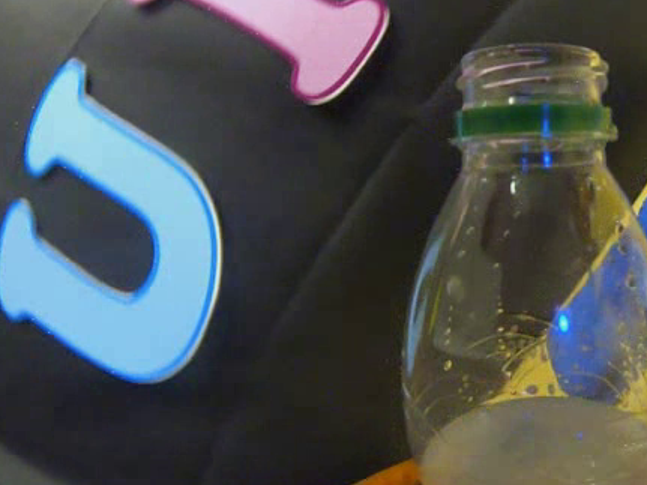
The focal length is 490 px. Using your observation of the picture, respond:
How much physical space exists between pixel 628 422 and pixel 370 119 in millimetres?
392

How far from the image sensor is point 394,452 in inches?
22.23

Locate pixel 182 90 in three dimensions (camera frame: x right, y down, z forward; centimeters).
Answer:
(-15.3, -15.8, 44.7)

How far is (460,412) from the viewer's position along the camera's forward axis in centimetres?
9.3

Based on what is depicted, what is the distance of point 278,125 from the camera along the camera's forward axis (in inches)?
17.41

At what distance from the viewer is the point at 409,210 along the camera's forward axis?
45.3 centimetres

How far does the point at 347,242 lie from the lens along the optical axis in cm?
46.8

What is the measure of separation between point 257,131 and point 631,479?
427 millimetres

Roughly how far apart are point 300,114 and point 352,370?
0.981 ft

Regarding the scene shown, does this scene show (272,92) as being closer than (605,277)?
No

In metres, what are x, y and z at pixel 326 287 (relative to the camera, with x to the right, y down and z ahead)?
(0.002, 0.049, 0.485)

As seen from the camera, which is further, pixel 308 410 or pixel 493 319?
pixel 308 410

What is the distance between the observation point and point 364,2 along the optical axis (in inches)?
15.70

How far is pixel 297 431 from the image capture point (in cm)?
55.8

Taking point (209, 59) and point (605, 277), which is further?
point (209, 59)

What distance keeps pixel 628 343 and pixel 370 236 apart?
0.387 m

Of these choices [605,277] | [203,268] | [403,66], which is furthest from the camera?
[203,268]

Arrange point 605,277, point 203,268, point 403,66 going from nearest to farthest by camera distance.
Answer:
point 605,277, point 403,66, point 203,268

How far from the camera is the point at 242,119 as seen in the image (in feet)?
1.461

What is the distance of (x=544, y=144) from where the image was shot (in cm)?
8.4

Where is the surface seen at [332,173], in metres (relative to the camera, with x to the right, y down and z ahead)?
(0.006, -0.071, 0.449)

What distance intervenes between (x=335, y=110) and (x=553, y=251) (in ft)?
1.237

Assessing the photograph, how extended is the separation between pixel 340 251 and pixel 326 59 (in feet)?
0.663
